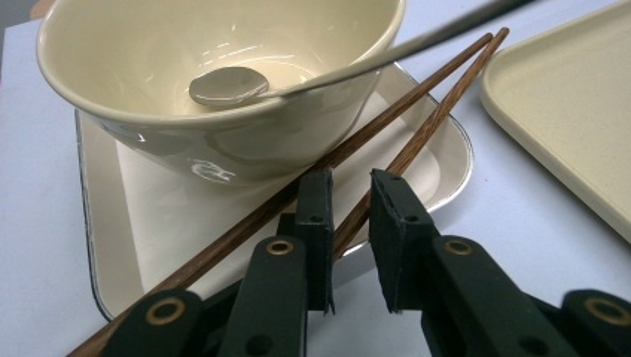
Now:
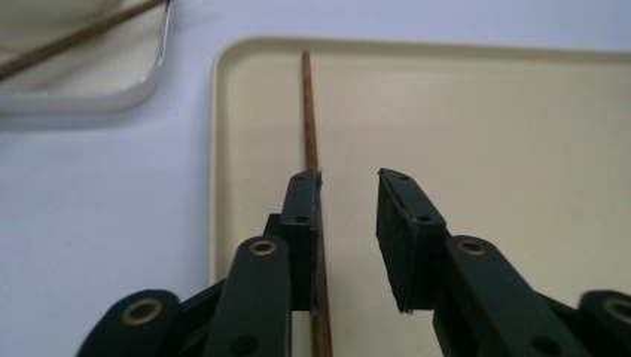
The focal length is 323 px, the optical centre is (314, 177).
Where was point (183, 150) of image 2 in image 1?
[541, 219]
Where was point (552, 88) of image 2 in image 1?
out of view
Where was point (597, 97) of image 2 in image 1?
out of view
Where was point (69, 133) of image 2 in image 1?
hidden
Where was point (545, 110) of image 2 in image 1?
out of view
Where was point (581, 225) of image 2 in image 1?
out of view
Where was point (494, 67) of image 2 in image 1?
out of view
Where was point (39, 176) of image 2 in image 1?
hidden
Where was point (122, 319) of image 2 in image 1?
on the gripper
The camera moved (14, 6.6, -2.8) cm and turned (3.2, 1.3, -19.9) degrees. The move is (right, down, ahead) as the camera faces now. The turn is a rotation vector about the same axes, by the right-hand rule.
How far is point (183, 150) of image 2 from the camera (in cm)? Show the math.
In image 1: (541, 219)
Lens distortion: small
Without the rotation = (541, 219) rotated by (-3.2, -1.3, 19.9) degrees = (503, 310)
Disparity in x = 503 - 183 = 320 px
Pixels from centre = 503 - 314 = 189 px
Depth = (focal length × move right - pixels from centre × move ahead) / disparity = (323 × 14 - 189 × (-2.8)) / 320 = (4522 - (-529.2)) / 320 = 5051.2 / 320 = 15.8 cm
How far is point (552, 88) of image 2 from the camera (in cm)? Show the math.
In image 1: out of view, so can't triangulate
Estimated depth ≈ 23.6 cm
